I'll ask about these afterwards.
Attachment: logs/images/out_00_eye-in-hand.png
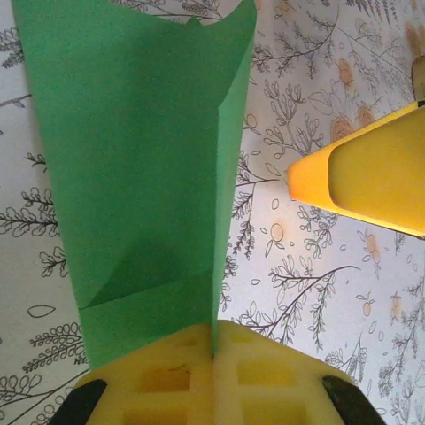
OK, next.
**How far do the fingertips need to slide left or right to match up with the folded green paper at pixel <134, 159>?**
Left 1.0 inches.

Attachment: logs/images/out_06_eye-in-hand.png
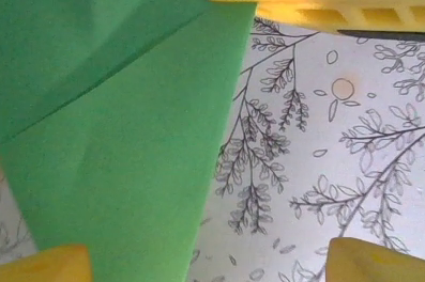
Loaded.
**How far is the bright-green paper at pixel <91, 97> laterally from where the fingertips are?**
Left 1.3 inches.

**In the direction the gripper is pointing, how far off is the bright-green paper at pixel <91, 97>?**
1.5 inches.

